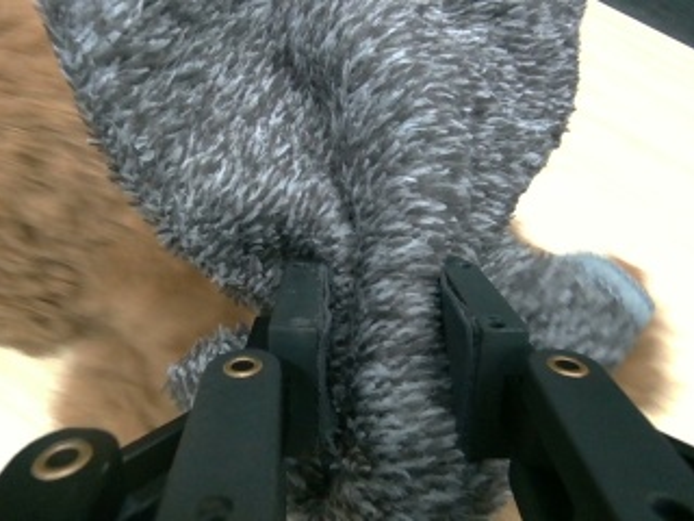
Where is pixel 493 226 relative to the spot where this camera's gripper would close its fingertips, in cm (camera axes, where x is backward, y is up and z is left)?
(-0.4, 1.7, -2.9)

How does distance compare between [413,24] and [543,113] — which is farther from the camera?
[543,113]

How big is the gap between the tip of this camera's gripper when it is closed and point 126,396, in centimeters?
14.6

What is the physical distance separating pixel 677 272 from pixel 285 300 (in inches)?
11.08

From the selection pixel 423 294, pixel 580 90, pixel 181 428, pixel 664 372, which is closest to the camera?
pixel 181 428

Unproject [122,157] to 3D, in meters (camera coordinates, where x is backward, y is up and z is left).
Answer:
(-0.107, 0.024, 0.052)

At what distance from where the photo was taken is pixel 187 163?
0.356 feet

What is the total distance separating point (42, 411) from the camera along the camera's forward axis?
19.7cm

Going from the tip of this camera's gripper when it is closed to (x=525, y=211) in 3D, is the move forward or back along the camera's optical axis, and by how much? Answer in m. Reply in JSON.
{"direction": "forward", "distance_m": 0.167}

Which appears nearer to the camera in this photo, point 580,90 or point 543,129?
point 543,129

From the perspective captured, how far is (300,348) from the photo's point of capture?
77 millimetres

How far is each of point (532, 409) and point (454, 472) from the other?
28 mm

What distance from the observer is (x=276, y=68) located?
113 millimetres

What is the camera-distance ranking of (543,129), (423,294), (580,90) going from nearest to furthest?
1. (423,294)
2. (543,129)
3. (580,90)

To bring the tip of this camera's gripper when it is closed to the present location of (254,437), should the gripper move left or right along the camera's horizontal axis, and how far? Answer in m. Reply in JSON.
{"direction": "left", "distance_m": 0.018}

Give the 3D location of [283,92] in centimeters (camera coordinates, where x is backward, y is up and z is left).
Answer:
(-11.3, 4.0, 1.5)

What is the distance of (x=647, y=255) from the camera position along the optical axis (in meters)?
0.28

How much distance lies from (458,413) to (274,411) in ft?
0.12

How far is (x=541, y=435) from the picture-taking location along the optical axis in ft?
0.21

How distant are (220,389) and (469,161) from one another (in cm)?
6.9

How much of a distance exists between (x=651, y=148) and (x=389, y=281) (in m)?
0.31

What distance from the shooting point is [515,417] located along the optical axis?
0.08m

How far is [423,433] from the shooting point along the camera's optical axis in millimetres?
88

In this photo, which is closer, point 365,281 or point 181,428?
point 181,428

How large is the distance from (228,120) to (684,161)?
1.070ft

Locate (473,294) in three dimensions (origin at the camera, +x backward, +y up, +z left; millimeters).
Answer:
(-86, -6, -23)

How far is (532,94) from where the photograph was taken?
121mm
